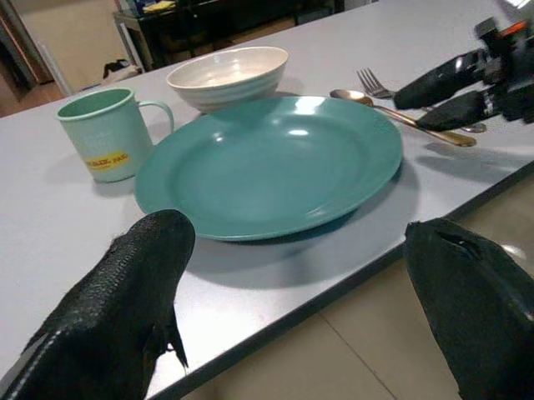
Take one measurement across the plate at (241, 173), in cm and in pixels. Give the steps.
Real size ≈ 21.3 cm
Opposite edges: (136, 196), (400, 140)
Size in pixels = sqrt((400 - 136)^2 + (196 - 140)^2) = 270 px
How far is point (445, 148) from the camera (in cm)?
30.6
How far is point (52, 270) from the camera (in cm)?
26.6
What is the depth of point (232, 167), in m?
0.326
